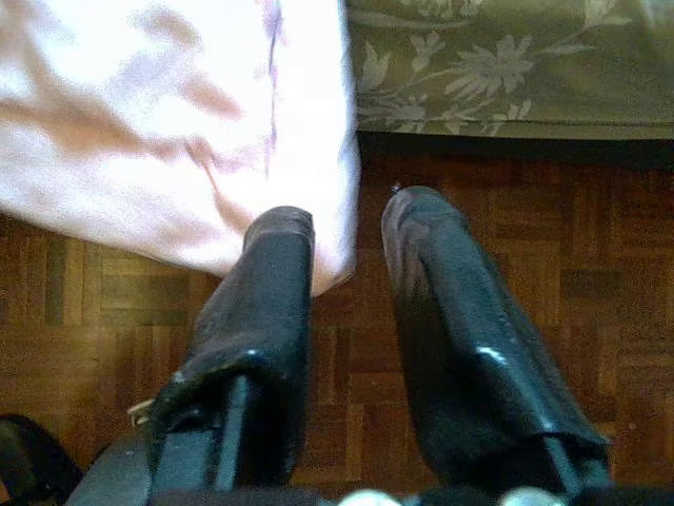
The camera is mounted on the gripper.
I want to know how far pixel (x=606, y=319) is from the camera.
Roughly 0.811 m

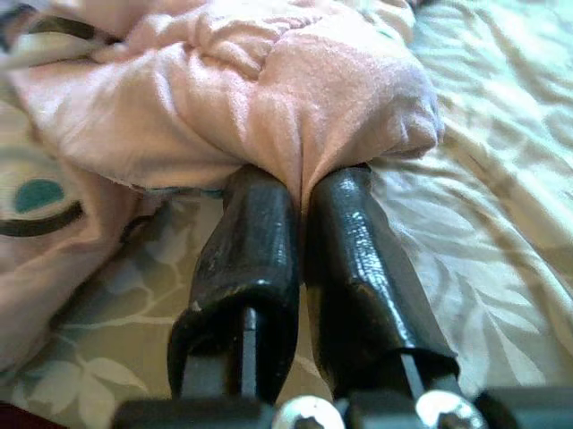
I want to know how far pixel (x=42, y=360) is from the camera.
Roughly 0.222 m

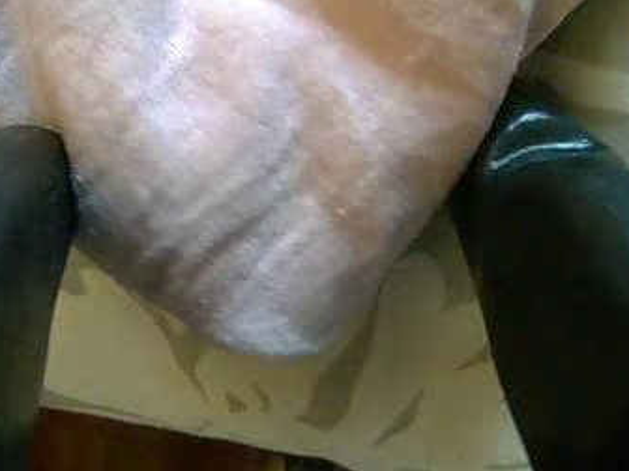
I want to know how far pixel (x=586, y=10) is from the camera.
Roughly 0.089 m

